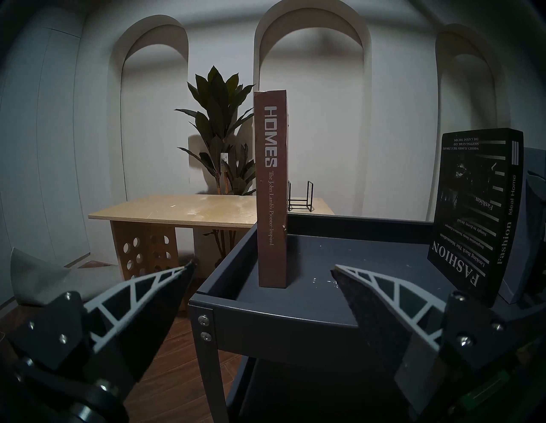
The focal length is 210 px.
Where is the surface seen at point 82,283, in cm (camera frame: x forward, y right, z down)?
(134.6, -142.4, 55.9)

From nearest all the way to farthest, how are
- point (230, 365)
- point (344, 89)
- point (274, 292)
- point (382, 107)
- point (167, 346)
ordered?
1. point (274, 292)
2. point (230, 365)
3. point (167, 346)
4. point (382, 107)
5. point (344, 89)

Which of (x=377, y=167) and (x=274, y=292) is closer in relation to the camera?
(x=274, y=292)

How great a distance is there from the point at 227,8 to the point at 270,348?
1920mm

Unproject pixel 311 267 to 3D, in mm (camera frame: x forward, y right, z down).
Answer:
(369, 79, 103)

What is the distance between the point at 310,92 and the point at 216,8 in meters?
0.938

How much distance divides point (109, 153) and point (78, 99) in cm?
63.0

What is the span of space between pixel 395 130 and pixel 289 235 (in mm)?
1283

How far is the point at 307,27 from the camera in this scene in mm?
1372

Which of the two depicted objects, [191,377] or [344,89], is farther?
[344,89]

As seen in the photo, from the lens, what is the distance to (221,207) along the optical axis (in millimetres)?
1081

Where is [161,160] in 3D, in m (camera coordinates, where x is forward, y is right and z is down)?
(1.745, -0.926, -0.432)

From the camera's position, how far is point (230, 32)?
1282mm

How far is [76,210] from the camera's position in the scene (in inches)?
66.96

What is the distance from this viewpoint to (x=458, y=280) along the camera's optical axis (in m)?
0.285

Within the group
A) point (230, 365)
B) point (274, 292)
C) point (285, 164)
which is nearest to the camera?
point (285, 164)

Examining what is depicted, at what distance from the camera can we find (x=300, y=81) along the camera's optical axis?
1481mm

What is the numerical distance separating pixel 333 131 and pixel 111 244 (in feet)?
7.246

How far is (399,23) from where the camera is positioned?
1.114 metres

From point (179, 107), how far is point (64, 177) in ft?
4.015

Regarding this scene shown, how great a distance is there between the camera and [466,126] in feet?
4.475

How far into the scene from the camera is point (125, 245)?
45.25 inches

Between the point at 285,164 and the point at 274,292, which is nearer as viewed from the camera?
the point at 285,164
